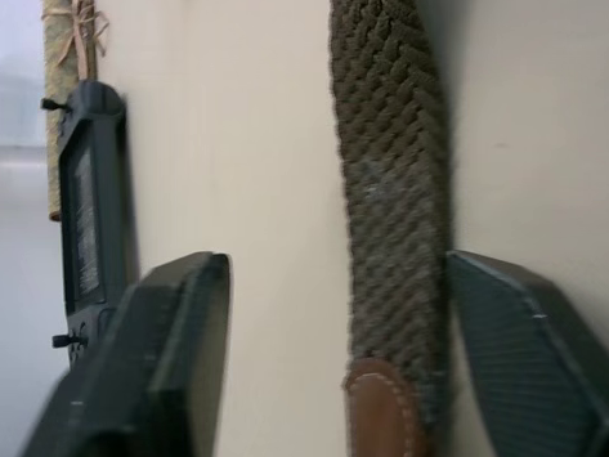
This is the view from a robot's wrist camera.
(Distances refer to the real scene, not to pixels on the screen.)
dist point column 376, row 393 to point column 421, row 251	3.2cm
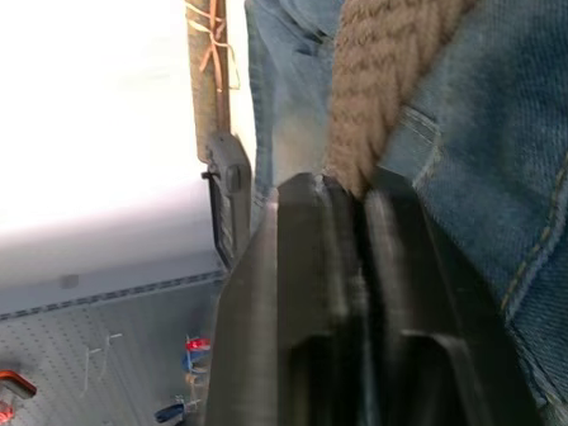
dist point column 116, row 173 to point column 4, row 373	44.0cm
